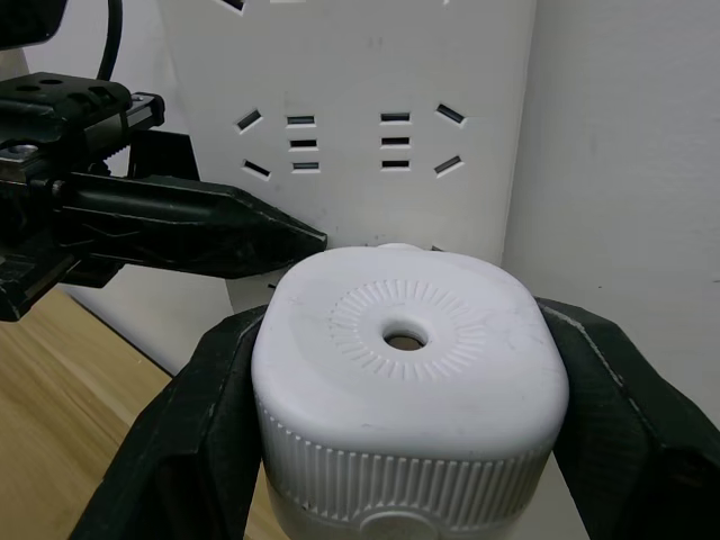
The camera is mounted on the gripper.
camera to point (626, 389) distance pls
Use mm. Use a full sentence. Point (626, 389) is at a depth of 63 mm.
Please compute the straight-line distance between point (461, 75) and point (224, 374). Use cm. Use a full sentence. The Euclidean distance from point (461, 75) to point (224, 374) measures 8.3 cm.
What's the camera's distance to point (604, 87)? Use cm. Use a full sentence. The depth of point (604, 87) is 11.8 cm.
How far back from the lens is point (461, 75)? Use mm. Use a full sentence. Point (461, 75) sits 102 mm from the camera.
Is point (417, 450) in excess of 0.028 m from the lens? Yes.
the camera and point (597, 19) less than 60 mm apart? No.
